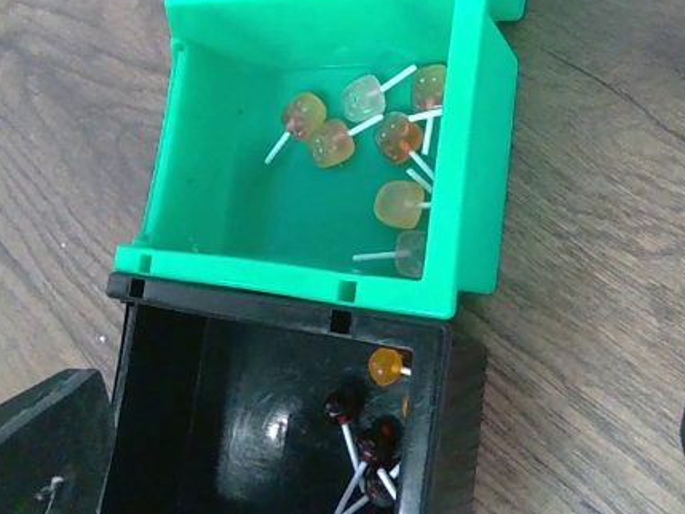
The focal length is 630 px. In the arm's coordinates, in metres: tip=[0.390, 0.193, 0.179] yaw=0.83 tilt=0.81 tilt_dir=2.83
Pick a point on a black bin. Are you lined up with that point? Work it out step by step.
Black bin: pixel (166, 436)
Spot straight below the gripper: (566, 378)
Error right in the image ≈ -0.184 m
Error up in the image ≈ -0.030 m
Image right, in the arm's axes = (cos(yaw), sin(yaw)) = (cos(0.83), sin(0.83)) = (0.675, 0.738)
Image up, in the arm's axes = (-sin(yaw), cos(yaw)) = (-0.738, 0.675)
Move = error right × image right + error up × image up = -0.184 × (0.675, 0.738) + (-0.030) × (-0.738, 0.675) = (-0.102, -0.156) m
New position = tip + move = (0.390, 0.193) + (-0.102, -0.156) = (0.288, 0.037) m
Distance to move = √((-0.102)² + (-0.156)²) = 0.186 m
Lined up (within 0.02 m)? 0.186 ≥ 0.02, so no
